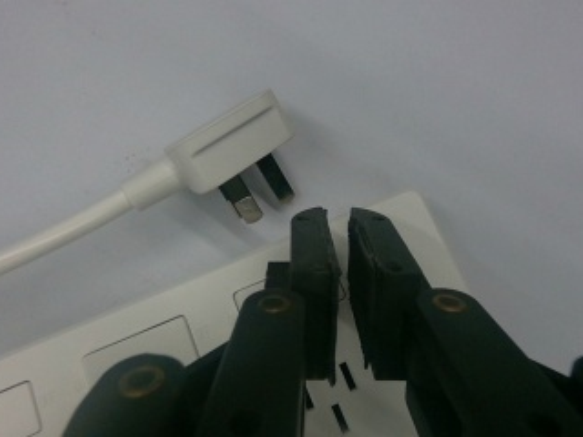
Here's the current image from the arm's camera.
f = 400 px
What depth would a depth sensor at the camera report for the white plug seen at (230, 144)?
Roughly 11.3 centimeters.
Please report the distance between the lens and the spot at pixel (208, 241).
Roughly 14.1 centimeters.
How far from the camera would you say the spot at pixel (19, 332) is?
Roughly 13.4 centimeters.
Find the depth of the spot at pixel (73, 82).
Roughly 15.6 centimeters.
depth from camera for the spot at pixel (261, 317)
Roughly 6.6 centimeters.
